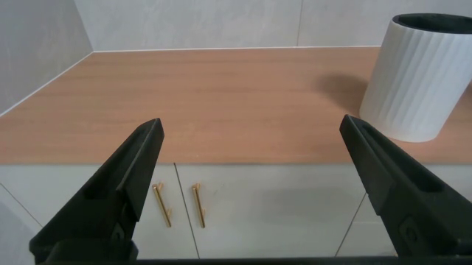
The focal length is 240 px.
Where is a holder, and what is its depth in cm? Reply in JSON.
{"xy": [424, 73], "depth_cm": 37.5}
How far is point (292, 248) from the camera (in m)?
0.69
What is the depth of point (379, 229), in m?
0.61
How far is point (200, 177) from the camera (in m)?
0.48
